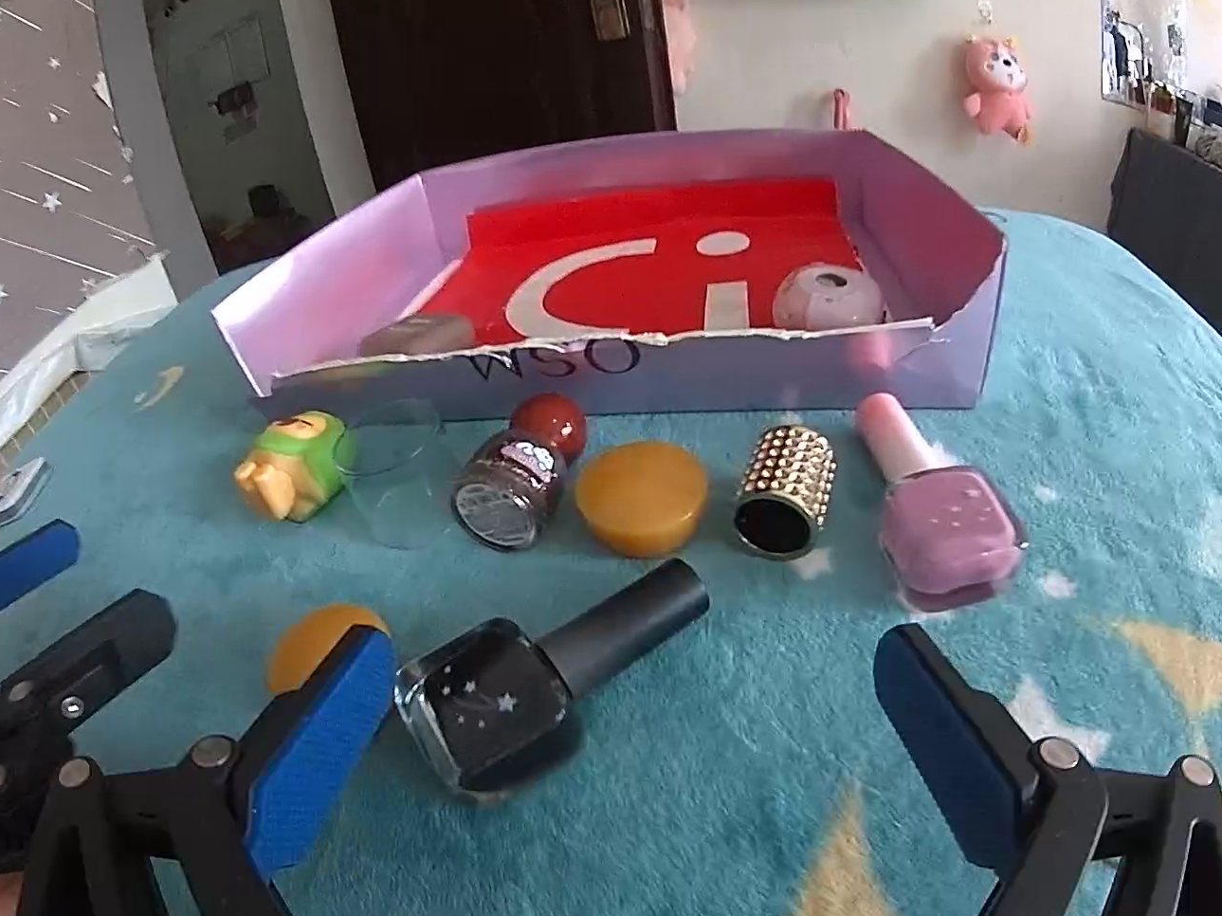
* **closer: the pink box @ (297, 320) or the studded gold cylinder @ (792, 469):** studded gold cylinder
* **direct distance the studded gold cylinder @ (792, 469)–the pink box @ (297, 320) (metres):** 0.249
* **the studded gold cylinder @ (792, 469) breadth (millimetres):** 23
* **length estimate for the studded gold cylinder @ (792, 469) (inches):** 1.5
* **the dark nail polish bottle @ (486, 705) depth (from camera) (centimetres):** 11.0
